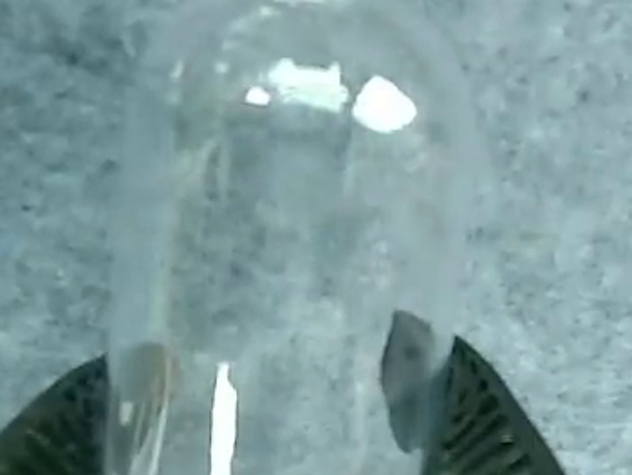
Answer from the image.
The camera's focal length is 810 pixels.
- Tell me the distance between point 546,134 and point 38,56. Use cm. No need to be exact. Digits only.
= 8
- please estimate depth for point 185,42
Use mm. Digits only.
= 110
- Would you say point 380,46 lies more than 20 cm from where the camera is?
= no
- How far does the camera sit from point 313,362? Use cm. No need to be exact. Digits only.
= 12
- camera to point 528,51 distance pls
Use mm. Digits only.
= 125
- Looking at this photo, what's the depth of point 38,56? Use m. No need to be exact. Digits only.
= 0.11
